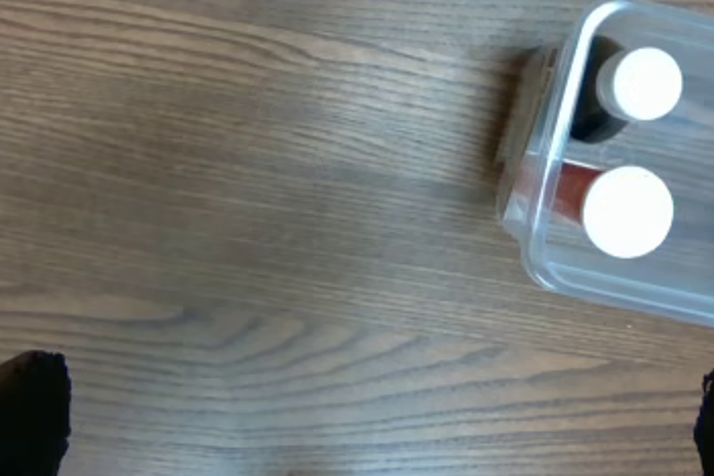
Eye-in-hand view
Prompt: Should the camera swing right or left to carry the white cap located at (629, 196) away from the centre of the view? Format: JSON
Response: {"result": "left"}

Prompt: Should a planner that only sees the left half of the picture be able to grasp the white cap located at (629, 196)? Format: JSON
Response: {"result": "no"}

